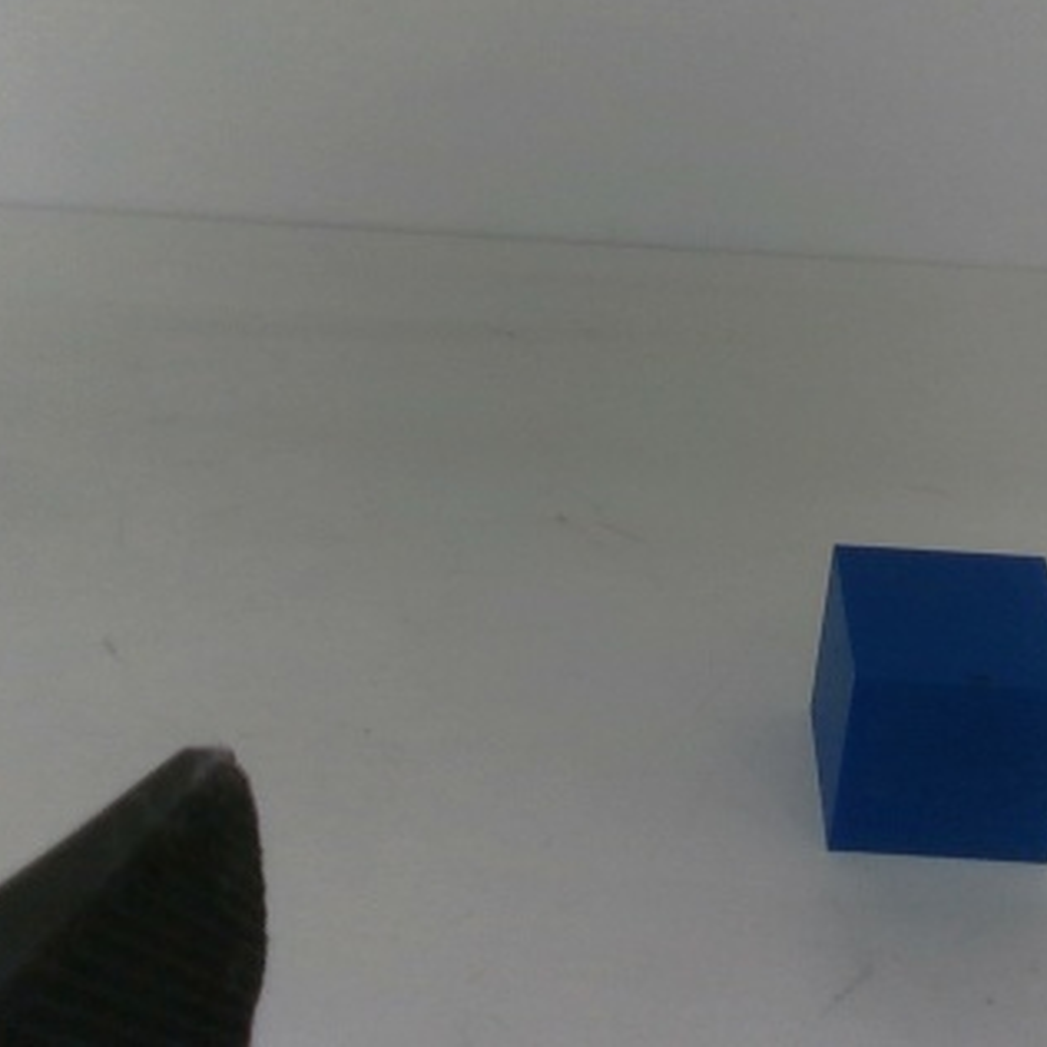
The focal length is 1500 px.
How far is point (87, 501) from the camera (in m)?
0.445
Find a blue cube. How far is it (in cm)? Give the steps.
Pixel: (945, 700)
Edge pixels: (942, 854), (961, 553)
Apparent size = sqrt((961 - 942)**2 + (854 - 553)**2) = 302 px
Real size ~ 6.9 cm
Depth = focal length * real size / apparent size = 1500 * 6.9 / 302 = 34.3 cm
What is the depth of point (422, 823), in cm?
34.3
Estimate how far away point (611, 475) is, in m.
0.483
